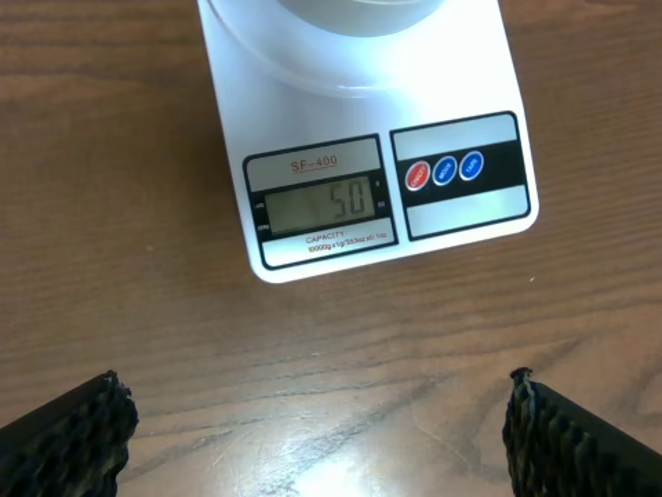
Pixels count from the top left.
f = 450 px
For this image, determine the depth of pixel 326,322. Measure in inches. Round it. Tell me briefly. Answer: Measured from the camera, pixel 326,322 is 9 inches away.
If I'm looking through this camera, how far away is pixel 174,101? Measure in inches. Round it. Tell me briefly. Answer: The depth of pixel 174,101 is 9 inches.
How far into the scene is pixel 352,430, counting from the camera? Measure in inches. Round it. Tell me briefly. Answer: The depth of pixel 352,430 is 9 inches.
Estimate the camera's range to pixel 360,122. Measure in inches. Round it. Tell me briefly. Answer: The range from the camera to pixel 360,122 is 9 inches.
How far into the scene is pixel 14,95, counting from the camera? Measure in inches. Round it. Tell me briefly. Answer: The distance from the camera to pixel 14,95 is 9 inches.
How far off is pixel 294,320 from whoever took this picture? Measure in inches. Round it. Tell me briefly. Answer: The picture puts pixel 294,320 at a depth of 9 inches.
